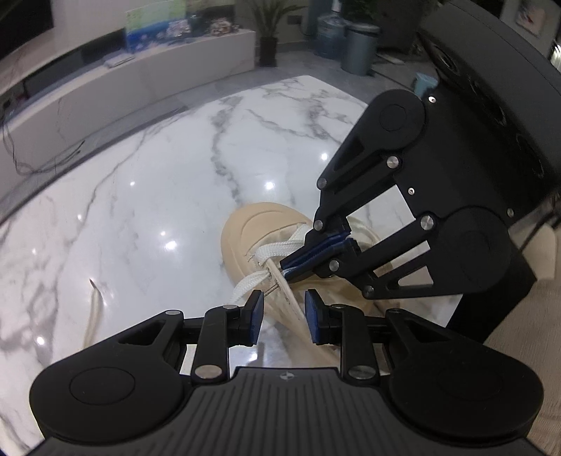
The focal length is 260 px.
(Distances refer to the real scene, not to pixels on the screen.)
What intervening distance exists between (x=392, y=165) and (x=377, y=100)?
0.04 metres

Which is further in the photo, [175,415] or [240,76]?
[240,76]

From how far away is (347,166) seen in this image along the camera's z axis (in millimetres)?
154

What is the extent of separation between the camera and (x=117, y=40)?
100.1 centimetres

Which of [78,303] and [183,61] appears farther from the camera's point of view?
[183,61]

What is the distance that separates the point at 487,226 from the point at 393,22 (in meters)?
3.14

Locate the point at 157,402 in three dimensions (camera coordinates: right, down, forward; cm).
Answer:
(-2.7, 3.6, 4.2)

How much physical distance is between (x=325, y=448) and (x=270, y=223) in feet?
0.73

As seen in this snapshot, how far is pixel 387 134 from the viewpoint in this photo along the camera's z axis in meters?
0.14

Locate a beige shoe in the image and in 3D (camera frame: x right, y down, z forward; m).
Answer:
(261, 225), at (-0.022, -0.008, 0.248)

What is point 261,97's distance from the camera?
524 mm

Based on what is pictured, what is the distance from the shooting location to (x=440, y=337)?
2.88 inches

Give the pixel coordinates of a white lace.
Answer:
(281, 247)

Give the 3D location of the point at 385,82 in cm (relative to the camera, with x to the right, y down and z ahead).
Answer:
(78.6, -118.9, 170.6)

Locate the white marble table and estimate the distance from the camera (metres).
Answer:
[147, 182], 0.353 metres

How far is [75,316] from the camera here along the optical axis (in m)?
0.23

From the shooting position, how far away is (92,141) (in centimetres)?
105.6

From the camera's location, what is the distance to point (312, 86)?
58.5 cm

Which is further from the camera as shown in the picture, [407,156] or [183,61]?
[183,61]
